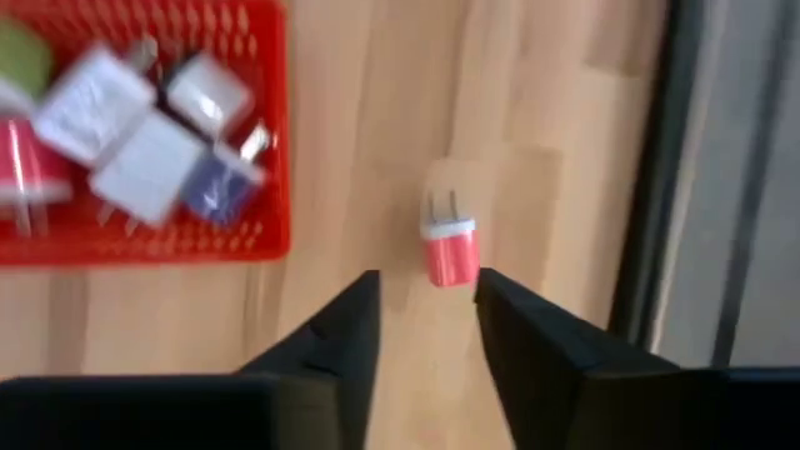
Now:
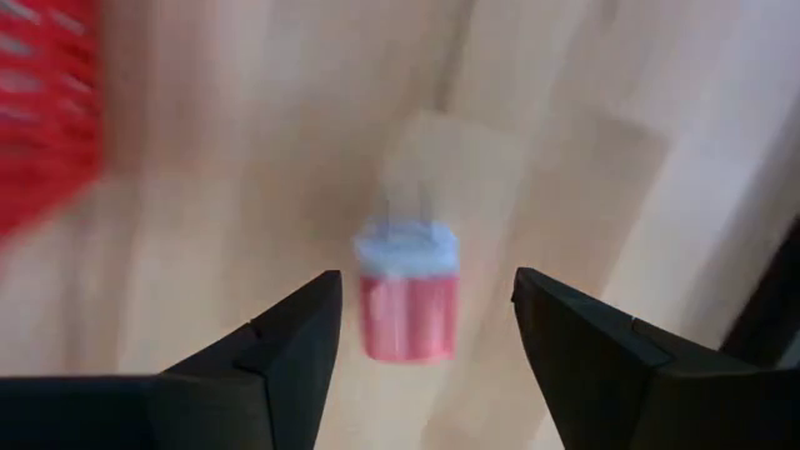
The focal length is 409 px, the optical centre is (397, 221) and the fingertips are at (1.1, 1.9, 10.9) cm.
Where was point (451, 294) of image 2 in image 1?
[475, 242]
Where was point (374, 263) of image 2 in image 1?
[431, 234]
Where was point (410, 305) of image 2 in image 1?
[454, 252]
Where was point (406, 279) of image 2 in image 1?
[450, 237]
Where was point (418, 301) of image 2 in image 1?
[458, 249]
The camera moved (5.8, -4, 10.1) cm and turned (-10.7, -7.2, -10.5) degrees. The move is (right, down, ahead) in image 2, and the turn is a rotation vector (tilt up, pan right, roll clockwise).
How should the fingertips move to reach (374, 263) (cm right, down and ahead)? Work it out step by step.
Same point in image 1: (431, 234)
Lens distortion: small
Corrected for the turn = (431, 234) rotated by (10.7, 7.2, 10.5) degrees = (488, 168)
Disparity in x = 488 - 374 = 114 px
Pixels from centre = 488 - 397 = 91 px
Depth = (focal length * move right - pixels from centre * move ahead) / disparity = (409 * 5.8 - 91 * 10.1) / 114 = (2372.2 - 919.1) / 114 = 1453.1 / 114 = 12.7 cm
Right of the camera = (x - centre x) * depth / focal length = (374 - 397) * 12.7 / 409 = -0.7 cm
Down from the camera = (y - centre y) * depth / focal length = (263 - 221) * 12.7 / 409 = 1.3 cm
From the fingertips = (right, down, depth) - fingertips = (-0.7, 1.3, 12.7) - (1.1, 1.9, 10.9) = (-1.8, -0.6, 1.8) cm
Between the fingers? no
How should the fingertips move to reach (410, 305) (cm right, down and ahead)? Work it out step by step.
Same point in image 1: (454, 252)
Lens distortion: small
Corrected for the turn = (454, 252) rotated by (10.7, 7.2, 10.5) degrees = (508, 191)
Disparity in y = 191 - 305 = -114 px
Pixels from centre = 191 - 221 = -30 px
Depth = (focal length * move down - pixels from centre * move ahead) / disparity = (409 * (-4) - (-30) * 10.1) / (-114) = (-1636 - (-303)) / (-114) = -1333 / (-114) = 11.7 cm
Right of the camera = (x - centre x) * depth / focal length = (410 - 397) * 11.7 / 409 = 0.4 cm
Down from the camera = (y - centre y) * depth / focal length = (305 - 221) * 11.7 / 409 = 2.4 cm
From the fingertips = (right, down, depth) - fingertips = (0.4, 2.4, 11.7) - (1.1, 1.9, 10.9) = (-0.7, 0.5, 0.8) cm
Between the fingers? maybe
